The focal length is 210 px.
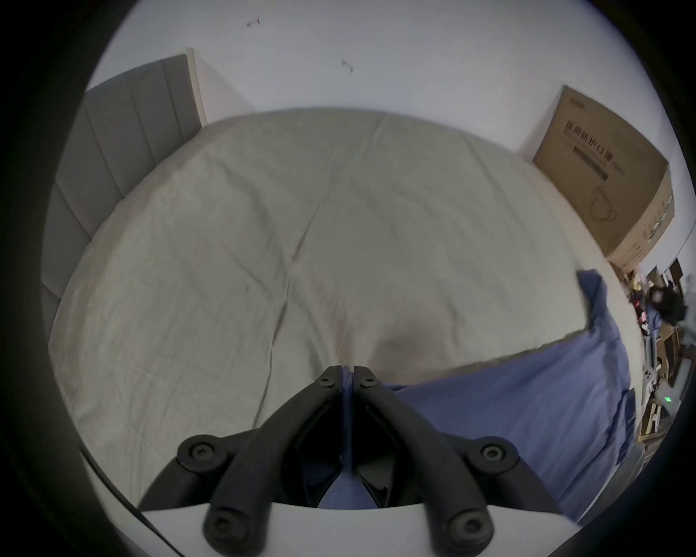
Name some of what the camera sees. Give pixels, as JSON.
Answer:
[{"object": "blue shirt", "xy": [527, 406]}]

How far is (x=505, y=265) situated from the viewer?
20.9cm

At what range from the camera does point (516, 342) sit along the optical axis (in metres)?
0.158

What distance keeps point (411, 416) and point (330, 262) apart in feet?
0.493

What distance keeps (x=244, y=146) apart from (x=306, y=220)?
0.310 meters

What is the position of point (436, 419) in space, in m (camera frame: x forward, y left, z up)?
(0.124, -0.067, -0.106)

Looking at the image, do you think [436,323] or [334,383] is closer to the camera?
[334,383]

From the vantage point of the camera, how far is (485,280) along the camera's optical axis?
0.638 feet

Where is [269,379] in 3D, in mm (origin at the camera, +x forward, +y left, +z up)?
(133, 58, -74)

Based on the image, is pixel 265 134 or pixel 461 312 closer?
pixel 461 312

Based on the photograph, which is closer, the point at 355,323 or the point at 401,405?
the point at 401,405

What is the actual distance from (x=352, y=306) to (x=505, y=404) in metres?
0.172

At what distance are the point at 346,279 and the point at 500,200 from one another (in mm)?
337

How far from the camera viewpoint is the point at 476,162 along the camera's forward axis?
383mm

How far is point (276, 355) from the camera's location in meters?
0.143

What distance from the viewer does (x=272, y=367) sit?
138 millimetres

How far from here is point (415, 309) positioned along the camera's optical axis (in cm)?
17.2

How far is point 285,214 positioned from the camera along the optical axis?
8.75 inches
